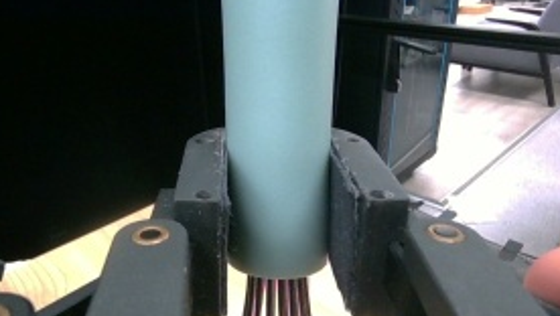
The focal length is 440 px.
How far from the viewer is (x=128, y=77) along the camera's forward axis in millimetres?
1211

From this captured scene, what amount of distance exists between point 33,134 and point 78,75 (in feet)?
0.619

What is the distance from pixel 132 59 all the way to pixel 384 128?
91.5 cm

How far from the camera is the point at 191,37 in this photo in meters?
1.316

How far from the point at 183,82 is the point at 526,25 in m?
2.418

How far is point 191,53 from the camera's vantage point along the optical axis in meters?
1.333

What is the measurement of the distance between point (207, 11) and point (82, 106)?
470 mm

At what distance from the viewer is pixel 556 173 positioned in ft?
6.762

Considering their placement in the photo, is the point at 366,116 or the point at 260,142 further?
the point at 366,116

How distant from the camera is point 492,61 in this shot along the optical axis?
2938mm

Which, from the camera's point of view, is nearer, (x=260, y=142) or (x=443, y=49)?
(x=260, y=142)

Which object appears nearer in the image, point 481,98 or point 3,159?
point 3,159

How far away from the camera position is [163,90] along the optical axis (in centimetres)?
130.1

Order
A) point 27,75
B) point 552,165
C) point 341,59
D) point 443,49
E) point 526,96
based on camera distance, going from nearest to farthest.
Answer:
point 27,75 → point 341,59 → point 443,49 → point 552,165 → point 526,96

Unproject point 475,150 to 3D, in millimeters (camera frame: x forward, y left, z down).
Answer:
(2291, -981, -36)

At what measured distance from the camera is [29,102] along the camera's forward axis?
1.048 metres

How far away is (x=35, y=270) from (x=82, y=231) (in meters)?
0.802

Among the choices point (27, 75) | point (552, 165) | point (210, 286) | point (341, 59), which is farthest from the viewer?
point (552, 165)

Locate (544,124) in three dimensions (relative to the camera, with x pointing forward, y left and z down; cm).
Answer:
(257.0, -147.9, -18.8)

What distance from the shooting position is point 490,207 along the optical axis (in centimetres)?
181.6

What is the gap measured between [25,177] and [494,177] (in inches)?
73.62

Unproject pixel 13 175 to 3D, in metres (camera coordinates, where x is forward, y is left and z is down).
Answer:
(1.075, 0.681, 0.044)

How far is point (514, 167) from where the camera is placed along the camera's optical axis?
2.127m
